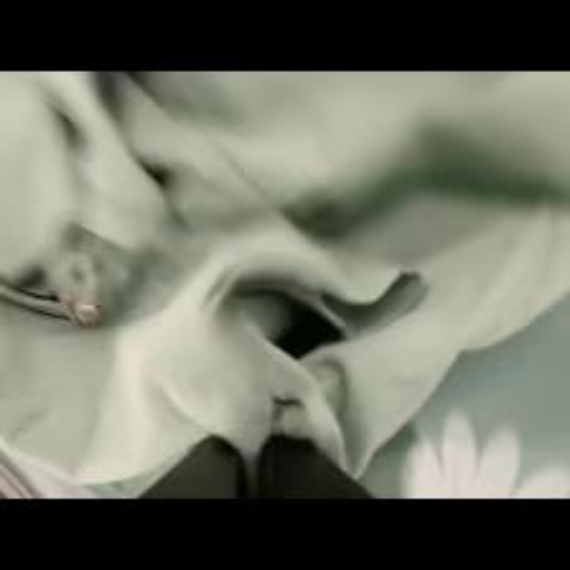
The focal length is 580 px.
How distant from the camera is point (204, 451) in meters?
0.16
